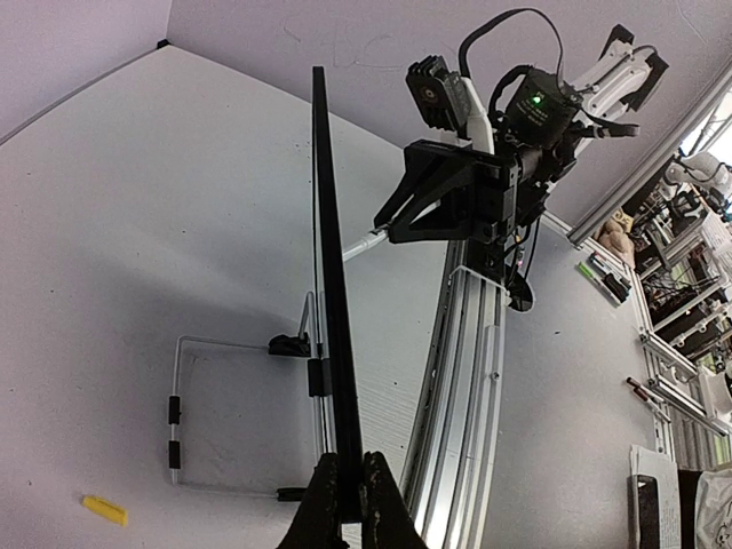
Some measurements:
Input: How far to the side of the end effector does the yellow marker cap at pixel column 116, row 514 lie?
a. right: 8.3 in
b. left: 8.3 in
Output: b. left: 8.3 in
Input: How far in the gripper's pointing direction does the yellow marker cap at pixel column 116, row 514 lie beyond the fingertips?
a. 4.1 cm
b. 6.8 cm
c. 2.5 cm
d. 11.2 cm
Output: b. 6.8 cm
